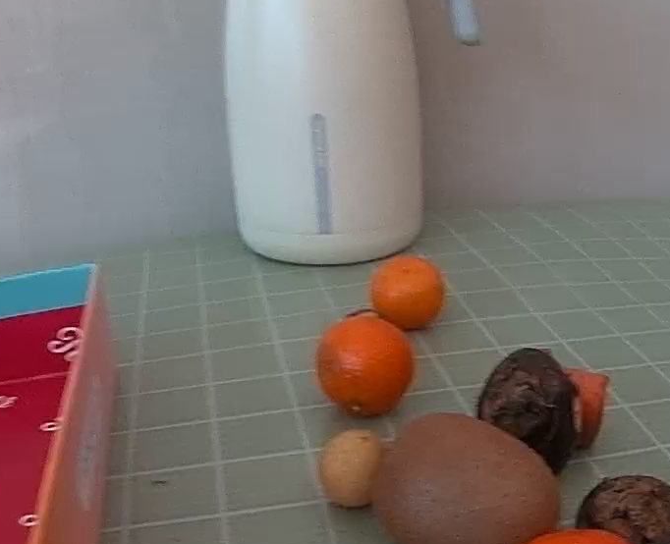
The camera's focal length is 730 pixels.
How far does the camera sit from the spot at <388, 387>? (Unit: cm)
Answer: 30.2 cm
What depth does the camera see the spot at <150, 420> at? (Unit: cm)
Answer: 32.1 cm
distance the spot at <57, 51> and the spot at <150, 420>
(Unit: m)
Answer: 0.348 m
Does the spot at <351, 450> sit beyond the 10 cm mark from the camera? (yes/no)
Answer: Yes
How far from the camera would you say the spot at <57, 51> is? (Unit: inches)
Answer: 20.9 in
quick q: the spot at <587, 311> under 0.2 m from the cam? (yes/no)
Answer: No
